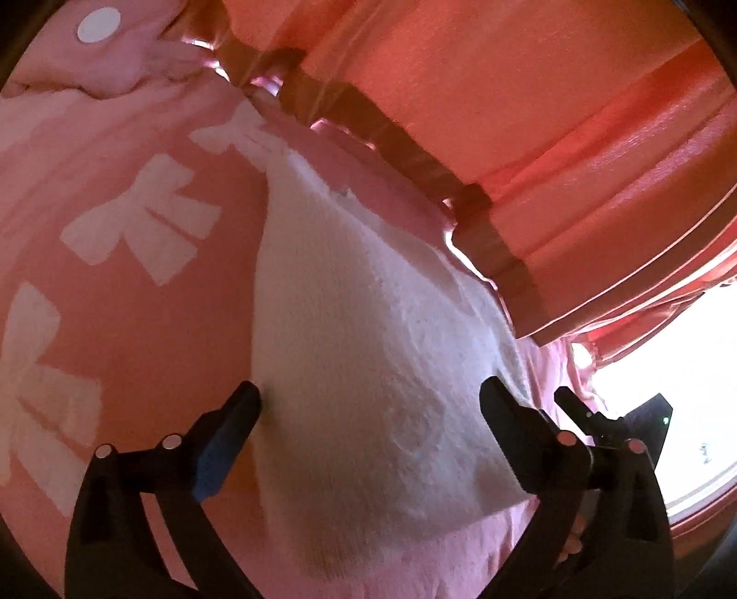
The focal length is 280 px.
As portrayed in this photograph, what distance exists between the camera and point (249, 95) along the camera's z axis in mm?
266

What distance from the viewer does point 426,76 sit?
0.794 feet

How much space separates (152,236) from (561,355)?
826 millimetres

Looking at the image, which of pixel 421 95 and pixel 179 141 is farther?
pixel 421 95

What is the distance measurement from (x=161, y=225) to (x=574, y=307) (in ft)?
1.676

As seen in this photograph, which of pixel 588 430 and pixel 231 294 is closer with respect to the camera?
pixel 231 294

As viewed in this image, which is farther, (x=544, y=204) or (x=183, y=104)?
(x=544, y=204)

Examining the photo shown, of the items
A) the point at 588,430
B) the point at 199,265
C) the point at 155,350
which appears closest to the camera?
the point at 155,350

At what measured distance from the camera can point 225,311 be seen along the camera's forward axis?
16.0 centimetres

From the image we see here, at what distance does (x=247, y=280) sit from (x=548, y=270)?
43.5 cm

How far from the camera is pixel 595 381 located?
83.9 centimetres

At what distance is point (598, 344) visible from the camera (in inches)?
32.35

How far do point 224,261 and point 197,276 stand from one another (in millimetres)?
24

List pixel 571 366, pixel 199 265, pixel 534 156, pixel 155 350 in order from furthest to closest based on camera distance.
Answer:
pixel 571 366
pixel 534 156
pixel 199 265
pixel 155 350

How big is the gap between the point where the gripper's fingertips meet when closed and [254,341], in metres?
0.073

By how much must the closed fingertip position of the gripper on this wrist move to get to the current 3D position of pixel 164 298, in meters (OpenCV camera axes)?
(-0.119, -0.037, 0.004)

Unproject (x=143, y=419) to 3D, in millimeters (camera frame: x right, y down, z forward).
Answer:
(-112, 58, 99)

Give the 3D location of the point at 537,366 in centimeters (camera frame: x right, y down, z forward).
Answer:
(30.0, 11.2, 43.6)

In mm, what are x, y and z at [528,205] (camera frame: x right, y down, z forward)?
(233, -144, 354)

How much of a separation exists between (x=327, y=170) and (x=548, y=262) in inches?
14.24

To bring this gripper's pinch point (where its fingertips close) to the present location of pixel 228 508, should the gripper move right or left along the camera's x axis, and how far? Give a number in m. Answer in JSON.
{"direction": "left", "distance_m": 0.070}

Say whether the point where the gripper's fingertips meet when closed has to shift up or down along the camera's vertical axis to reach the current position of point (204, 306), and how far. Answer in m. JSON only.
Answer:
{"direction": "up", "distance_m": 0.033}

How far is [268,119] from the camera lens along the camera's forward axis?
280mm

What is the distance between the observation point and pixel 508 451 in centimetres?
8.3

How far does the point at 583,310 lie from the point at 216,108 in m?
0.627

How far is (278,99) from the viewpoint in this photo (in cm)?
27.7

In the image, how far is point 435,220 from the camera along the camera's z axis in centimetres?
44.0
